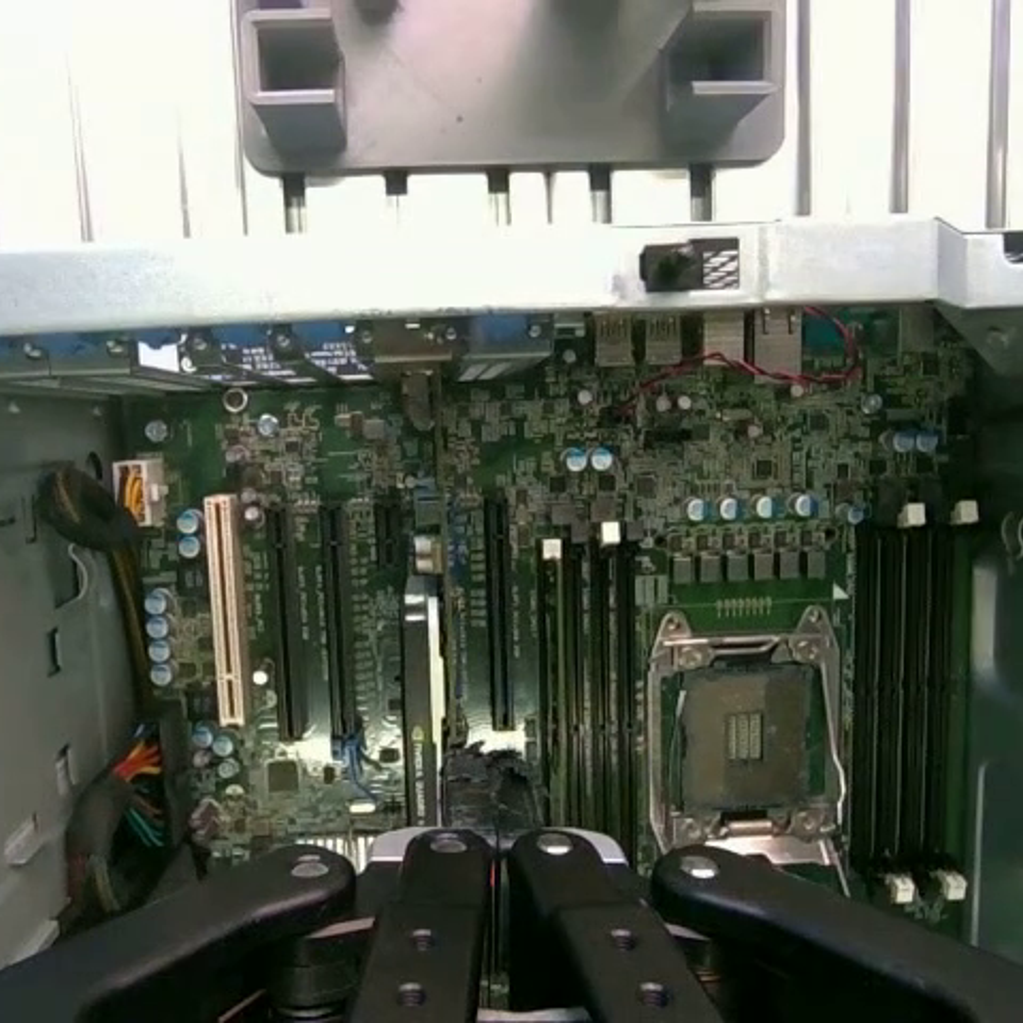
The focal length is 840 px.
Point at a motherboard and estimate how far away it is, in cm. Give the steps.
Pixel: (625, 580)
Edge pixels: (148, 612), (962, 612)
Apparent span = 962 − 148 = 814 px
Real span ≈ 31.4 cm
Depth = focal length × real span / apparent span = 840 × 31.4 / 814 = 32.4 cm
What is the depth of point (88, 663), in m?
0.286
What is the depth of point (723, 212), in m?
0.328
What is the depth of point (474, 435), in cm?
31.6
